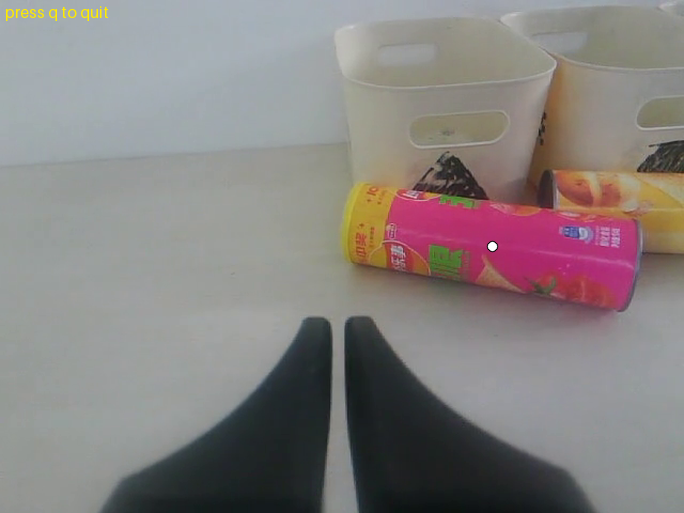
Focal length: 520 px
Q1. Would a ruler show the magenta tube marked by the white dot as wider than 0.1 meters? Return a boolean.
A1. false

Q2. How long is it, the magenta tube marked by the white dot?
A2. around 0.208 meters

